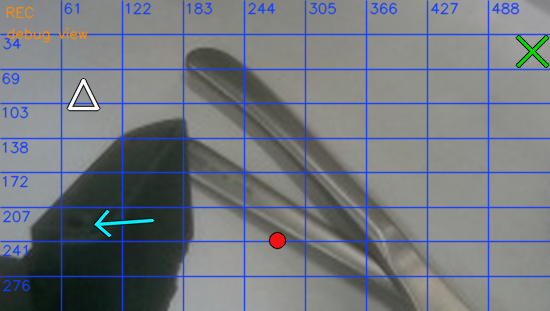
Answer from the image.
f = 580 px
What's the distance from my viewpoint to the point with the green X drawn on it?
20.8 centimeters
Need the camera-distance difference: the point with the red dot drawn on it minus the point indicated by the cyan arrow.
11.4 centimeters
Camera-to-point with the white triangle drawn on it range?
23.1 centimeters
